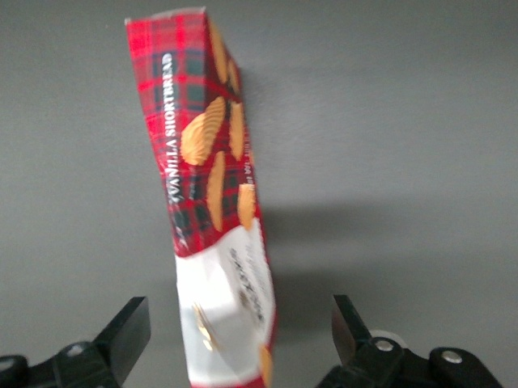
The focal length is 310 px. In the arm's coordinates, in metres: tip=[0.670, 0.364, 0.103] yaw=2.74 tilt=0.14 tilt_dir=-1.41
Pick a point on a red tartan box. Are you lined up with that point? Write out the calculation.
Red tartan box: pixel (188, 77)
Going straight down, the gripper lands at: (244, 281)
Error right in the image ≈ -0.022 m
Error up in the image ≈ 0.111 m
Image right, in the arm's axes = (cos(yaw), sin(yaw)) = (cos(2.74), sin(2.74)) = (-0.920, 0.391)
Image up, in the arm's axes = (-sin(yaw), cos(yaw)) = (-0.391, -0.920)
Move = error right × image right + error up × image up = -0.022 × (-0.920, 0.391) + 0.111 × (-0.391, -0.920) = (-0.023, -0.111) m
New position = tip + move = (0.670, 0.364) + (-0.023, -0.111) = (0.647, 0.253) m
Length of the move = √((-0.023)² + (-0.111)²) = 0.113 m
Lined up (within 0.02 m)? 0.113 ≥ 0.02, so no
